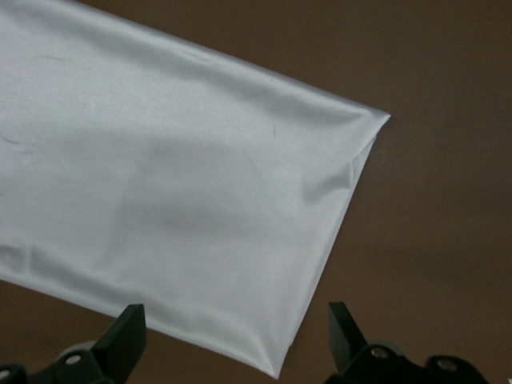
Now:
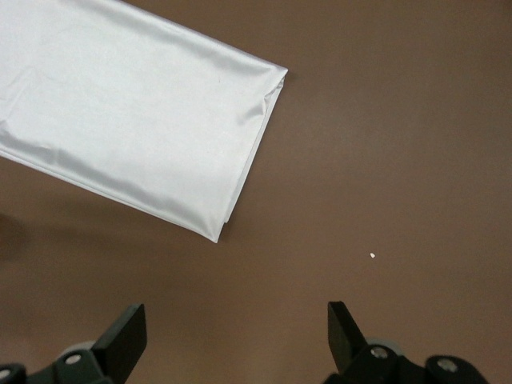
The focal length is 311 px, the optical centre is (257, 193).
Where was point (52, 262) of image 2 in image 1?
out of view
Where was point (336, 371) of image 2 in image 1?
on the gripper
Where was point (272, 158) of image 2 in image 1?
[360, 250]
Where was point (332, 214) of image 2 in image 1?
[454, 329]
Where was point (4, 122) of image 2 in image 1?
out of view
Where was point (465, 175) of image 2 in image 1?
out of view
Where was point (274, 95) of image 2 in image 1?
[364, 154]
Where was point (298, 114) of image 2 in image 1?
[401, 180]
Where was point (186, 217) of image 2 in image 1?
[229, 342]
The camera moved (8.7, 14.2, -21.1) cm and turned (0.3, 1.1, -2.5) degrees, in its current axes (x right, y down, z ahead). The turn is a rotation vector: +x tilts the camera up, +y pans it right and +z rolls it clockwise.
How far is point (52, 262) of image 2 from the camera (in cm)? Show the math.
Same point in image 1: out of view, so can't triangulate
Estimated depth ~ 62.7 cm
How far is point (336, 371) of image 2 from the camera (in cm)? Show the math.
Same point in image 1: it moves with the camera, so can't triangulate
Estimated depth ~ 63.7 cm
